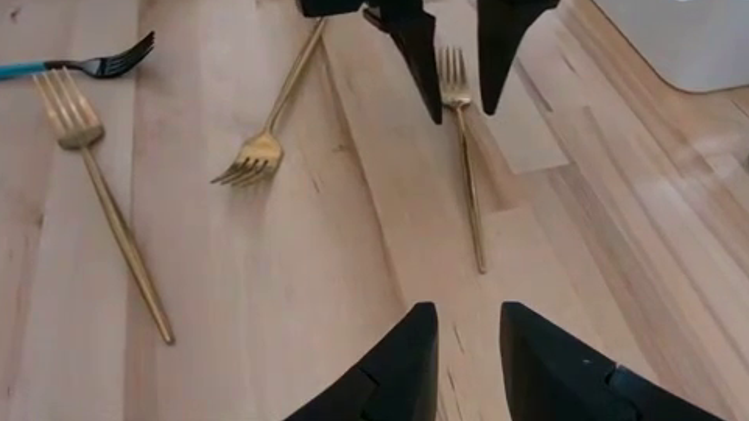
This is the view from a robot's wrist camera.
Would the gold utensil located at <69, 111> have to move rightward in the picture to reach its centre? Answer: Yes.
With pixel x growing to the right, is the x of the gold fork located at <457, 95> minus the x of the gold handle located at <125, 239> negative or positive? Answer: Positive.
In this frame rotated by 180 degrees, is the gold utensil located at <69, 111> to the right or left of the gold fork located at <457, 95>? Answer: Right.
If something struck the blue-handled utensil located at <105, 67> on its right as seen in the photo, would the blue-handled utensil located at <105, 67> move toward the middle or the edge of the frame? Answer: The edge.
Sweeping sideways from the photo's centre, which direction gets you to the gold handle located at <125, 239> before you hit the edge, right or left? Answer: Left.
